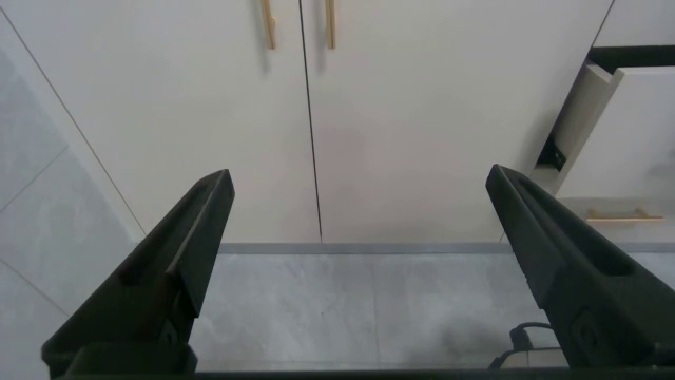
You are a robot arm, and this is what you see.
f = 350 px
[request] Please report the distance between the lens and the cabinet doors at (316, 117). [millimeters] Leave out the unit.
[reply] 561
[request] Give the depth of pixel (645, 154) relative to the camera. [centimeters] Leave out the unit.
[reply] 53.5
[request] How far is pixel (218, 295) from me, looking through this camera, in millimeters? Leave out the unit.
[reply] 801
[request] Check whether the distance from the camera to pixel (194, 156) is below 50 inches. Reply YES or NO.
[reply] YES.
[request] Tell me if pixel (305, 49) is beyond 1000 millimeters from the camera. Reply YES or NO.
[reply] NO.
